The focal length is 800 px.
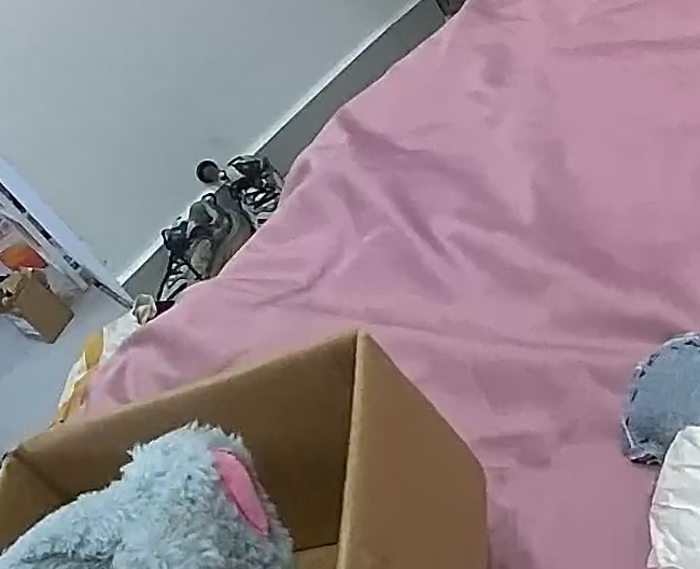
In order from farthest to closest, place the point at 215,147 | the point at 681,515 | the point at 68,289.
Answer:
the point at 68,289 > the point at 215,147 > the point at 681,515

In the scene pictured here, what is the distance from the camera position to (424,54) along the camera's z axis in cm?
52.9

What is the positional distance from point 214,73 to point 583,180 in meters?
1.145

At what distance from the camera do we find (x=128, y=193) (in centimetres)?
137.1

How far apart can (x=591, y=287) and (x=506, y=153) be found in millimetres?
119

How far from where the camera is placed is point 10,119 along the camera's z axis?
1218 millimetres

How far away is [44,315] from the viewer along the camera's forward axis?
1495 mm

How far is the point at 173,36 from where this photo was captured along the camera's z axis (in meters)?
1.349

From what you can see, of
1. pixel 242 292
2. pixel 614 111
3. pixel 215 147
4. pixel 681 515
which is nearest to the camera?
pixel 681 515

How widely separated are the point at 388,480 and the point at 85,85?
1.236 meters

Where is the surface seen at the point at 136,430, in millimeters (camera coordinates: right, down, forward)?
(-71, 49, 259)

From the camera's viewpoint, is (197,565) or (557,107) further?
(557,107)

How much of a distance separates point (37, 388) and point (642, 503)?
4.493 feet

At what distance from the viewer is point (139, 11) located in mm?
1302

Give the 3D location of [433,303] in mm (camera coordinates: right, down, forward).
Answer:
(38, 8, 361)

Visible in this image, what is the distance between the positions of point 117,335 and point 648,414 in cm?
97.1

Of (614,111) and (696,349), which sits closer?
(696,349)

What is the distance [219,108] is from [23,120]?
0.359 meters

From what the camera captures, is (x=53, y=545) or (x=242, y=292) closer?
(x=53, y=545)

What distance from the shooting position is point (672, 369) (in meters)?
0.256

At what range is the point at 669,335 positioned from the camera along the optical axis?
277 mm

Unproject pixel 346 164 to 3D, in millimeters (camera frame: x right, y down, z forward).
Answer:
(-1, -70, 465)

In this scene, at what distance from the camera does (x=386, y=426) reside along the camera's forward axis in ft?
0.667
